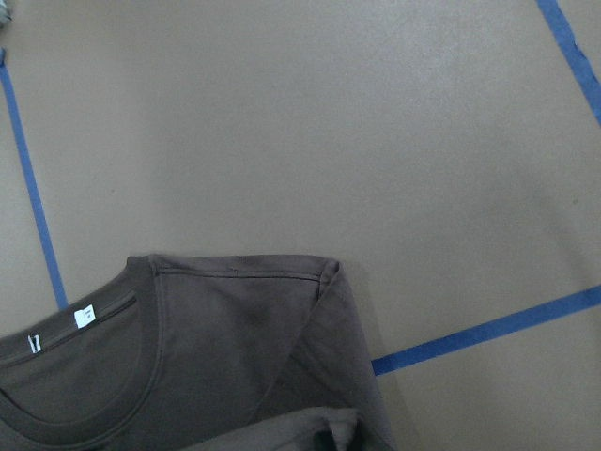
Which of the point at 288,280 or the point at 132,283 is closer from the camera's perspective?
the point at 288,280

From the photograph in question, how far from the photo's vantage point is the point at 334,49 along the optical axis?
0.298 metres

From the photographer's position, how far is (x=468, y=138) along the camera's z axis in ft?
0.877

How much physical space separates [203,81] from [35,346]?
249mm

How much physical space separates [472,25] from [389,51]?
5.3 cm

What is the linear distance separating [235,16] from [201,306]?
0.214 meters

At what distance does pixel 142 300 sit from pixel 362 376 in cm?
17.0

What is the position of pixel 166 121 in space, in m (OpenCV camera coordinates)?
(-0.103, -0.078, 0.332)

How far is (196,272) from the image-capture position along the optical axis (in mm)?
311

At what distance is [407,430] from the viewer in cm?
26.1

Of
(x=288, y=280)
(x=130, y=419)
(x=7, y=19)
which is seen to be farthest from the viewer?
(x=7, y=19)

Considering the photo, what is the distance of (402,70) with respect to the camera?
0.928 feet

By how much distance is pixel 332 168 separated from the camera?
29.0 centimetres

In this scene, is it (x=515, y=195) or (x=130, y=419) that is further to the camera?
(x=130, y=419)

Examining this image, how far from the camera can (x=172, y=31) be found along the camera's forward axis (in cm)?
33.7

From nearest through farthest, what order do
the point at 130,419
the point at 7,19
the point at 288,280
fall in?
the point at 288,280
the point at 130,419
the point at 7,19

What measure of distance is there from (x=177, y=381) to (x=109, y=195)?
15.2cm

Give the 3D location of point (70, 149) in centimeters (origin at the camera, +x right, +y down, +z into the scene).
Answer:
(-19.0, -6.1, 35.6)

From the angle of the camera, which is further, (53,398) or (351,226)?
(53,398)

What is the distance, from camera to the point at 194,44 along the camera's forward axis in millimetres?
331

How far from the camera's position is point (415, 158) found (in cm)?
27.6

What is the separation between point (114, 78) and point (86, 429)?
0.900ft

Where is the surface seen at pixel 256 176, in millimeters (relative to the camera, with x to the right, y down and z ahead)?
(-31, -34, 305)
